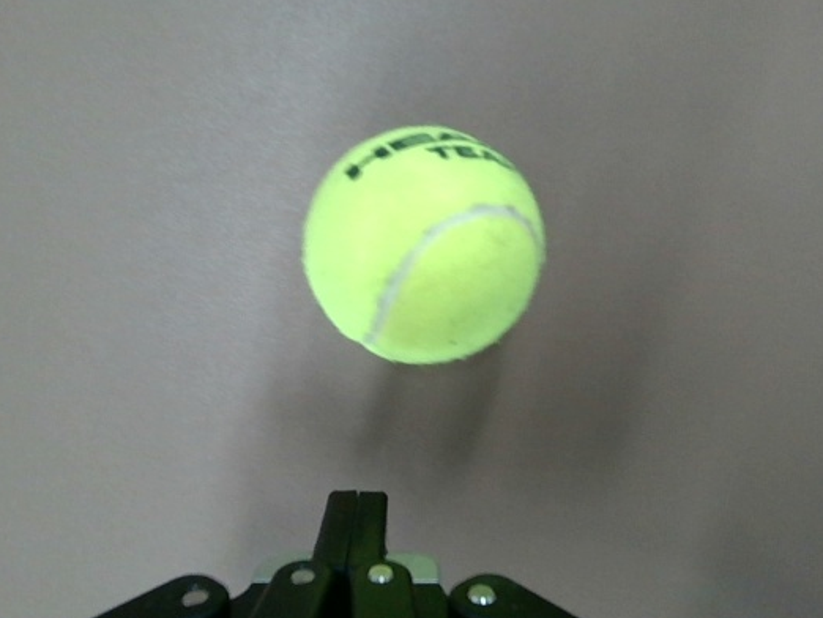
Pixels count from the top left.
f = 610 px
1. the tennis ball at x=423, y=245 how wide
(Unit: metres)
~0.06 metres
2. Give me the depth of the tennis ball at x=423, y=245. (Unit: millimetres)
~147 millimetres
